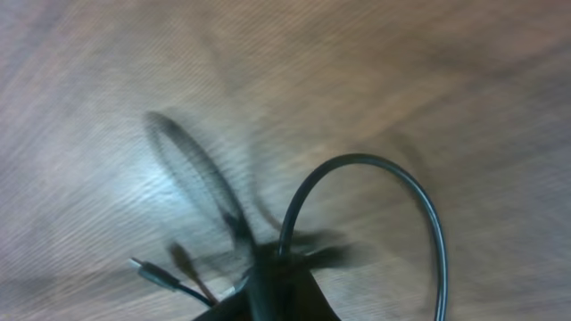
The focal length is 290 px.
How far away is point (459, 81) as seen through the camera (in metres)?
0.097

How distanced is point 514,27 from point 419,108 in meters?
0.036

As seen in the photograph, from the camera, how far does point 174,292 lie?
161 mm

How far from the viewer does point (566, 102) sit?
0.286 ft

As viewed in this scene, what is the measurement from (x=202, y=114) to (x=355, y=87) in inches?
2.83

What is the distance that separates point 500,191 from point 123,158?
177mm

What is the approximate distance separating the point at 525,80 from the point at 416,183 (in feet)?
0.151

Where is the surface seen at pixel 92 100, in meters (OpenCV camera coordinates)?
(-0.111, -0.035, 0.167)

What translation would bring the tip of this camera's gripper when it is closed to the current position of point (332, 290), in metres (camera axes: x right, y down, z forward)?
(0.022, 0.021, 0.029)

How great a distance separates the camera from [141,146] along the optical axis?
0.157 metres

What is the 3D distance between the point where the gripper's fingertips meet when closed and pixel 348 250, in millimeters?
37

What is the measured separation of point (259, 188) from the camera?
0.132m

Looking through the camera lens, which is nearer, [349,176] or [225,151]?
[349,176]

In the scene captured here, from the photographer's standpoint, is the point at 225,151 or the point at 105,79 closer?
the point at 225,151

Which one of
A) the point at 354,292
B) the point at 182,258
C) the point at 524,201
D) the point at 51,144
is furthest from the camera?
the point at 51,144

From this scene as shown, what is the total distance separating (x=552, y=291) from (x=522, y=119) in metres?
0.057

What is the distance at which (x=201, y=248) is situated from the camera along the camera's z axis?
149 mm

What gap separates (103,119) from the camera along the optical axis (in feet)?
0.543

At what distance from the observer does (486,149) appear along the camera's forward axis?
9.6 centimetres

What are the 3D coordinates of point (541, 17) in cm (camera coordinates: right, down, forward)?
(7.8, -4.3, 8.7)

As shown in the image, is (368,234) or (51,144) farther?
(51,144)

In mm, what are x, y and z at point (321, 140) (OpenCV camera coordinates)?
(16, -8, 118)

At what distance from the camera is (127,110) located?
0.518 ft

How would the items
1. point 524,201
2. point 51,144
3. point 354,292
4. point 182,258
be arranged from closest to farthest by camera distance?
1. point 524,201
2. point 354,292
3. point 182,258
4. point 51,144

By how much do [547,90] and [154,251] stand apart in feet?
0.611

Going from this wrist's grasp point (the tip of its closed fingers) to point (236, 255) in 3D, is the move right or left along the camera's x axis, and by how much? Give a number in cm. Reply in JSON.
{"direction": "left", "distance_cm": 2.2}

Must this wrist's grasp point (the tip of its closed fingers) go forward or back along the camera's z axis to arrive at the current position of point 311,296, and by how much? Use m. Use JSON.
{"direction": "back", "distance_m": 0.031}
